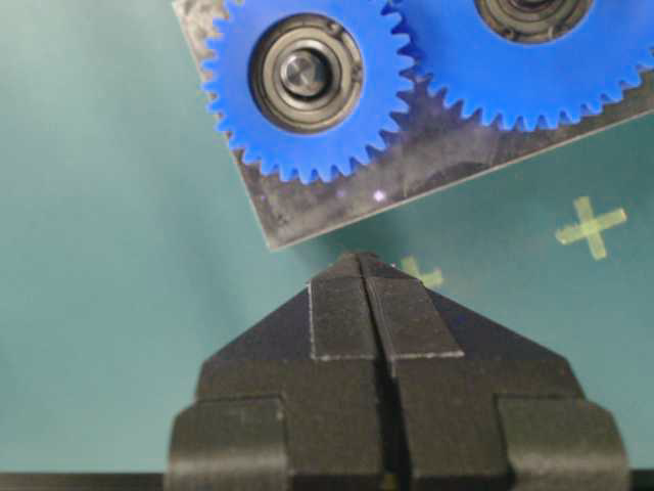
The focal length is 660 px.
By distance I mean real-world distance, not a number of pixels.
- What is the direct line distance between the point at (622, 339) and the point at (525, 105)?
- It's about 11.9 cm.
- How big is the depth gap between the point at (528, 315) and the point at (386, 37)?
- Something like 7.9 cm.
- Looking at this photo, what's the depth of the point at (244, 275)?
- Around 28.4 cm.
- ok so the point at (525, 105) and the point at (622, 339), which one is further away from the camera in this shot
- The point at (622, 339) is the more distant one.
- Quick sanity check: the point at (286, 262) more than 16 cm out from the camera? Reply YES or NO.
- YES
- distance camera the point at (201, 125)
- Roughly 27.5 cm.
